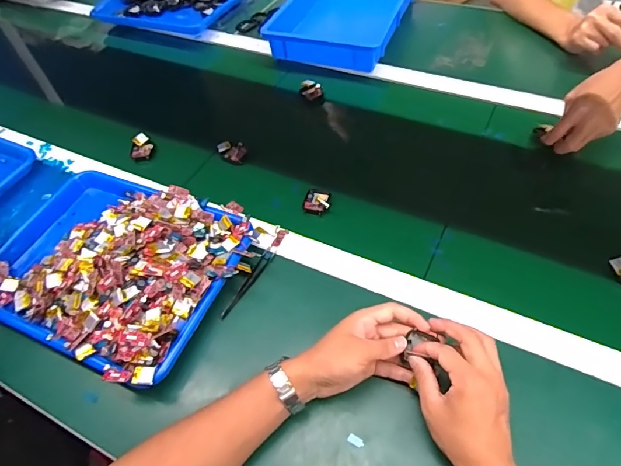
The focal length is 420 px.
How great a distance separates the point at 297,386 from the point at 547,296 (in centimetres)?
36.1

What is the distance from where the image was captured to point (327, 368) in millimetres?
421

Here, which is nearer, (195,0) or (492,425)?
(492,425)

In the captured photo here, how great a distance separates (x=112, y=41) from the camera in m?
1.049

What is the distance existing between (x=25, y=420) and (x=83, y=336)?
0.297m

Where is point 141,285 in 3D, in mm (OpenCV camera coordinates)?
(-204, 63, 521)

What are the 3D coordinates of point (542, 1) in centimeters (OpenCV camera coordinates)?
(44.4, -44.2, 78.6)

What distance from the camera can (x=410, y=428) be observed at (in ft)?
1.437

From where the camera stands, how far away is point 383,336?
1.499 ft

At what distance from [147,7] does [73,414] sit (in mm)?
893

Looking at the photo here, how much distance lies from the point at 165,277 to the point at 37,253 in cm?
26.0

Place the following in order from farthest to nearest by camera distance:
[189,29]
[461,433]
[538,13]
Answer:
[189,29] > [538,13] > [461,433]

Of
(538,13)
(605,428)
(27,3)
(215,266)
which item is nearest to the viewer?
(605,428)

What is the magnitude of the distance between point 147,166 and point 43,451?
456mm

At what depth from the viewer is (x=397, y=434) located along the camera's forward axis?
0.437 metres

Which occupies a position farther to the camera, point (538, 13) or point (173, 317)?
point (538, 13)

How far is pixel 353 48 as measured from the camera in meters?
0.780

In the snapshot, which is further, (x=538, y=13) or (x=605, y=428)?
(x=538, y=13)

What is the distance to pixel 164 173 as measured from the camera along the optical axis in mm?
724

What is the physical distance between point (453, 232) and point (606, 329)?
22.3cm

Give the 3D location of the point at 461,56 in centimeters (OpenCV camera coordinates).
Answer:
(29.7, -34.5, 81.2)

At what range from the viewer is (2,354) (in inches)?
23.00

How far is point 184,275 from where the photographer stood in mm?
517
